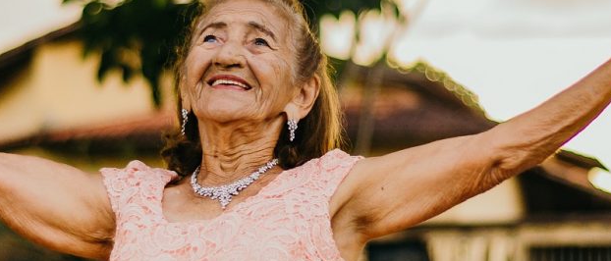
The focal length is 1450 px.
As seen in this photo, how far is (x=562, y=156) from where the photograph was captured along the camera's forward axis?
16407 mm

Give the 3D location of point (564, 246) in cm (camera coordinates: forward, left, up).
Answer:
(1089, -193, -87)

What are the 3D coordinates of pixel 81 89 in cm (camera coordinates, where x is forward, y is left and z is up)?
(1758, 272, 49)

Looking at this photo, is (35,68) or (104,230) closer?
(104,230)

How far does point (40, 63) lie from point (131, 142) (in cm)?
312

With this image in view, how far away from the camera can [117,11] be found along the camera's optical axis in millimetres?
7516

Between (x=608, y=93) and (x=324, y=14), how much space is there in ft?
17.7

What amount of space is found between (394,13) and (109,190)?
5607mm

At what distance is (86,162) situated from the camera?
15935 mm

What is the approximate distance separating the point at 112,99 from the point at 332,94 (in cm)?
1524

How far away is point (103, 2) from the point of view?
7.72 m

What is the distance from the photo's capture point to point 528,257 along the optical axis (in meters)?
10.7

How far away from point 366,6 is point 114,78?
9004 mm

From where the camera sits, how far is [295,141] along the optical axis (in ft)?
8.50

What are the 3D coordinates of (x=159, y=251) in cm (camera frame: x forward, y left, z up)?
(230, 23, -19)

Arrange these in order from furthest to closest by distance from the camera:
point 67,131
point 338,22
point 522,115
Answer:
point 67,131, point 338,22, point 522,115

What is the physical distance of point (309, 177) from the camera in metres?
2.41

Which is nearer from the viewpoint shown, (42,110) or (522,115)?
(522,115)

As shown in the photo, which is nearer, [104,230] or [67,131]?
[104,230]

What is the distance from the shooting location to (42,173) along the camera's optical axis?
8.12 ft

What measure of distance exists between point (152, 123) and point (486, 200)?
375 centimetres

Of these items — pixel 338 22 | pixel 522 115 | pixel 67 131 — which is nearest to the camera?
pixel 522 115

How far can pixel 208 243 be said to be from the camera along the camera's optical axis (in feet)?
7.49
